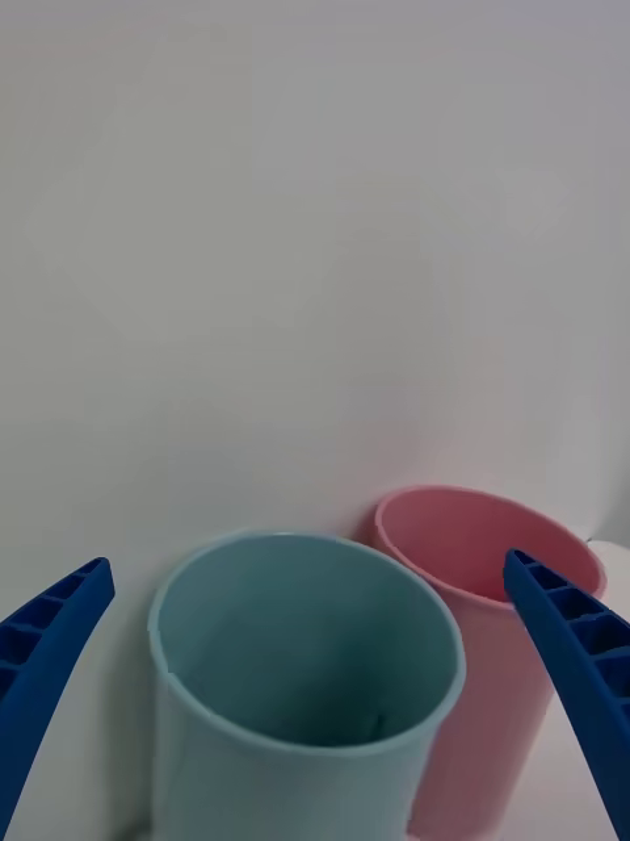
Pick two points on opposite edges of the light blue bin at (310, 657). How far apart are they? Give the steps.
True size ≈ 14.2 cm
Edge pixels: (156, 687), (462, 687)
Size in pixels = 462 - 156 = 306 px
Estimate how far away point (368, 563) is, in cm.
34.3
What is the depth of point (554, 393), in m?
0.565
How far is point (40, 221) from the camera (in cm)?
20.9
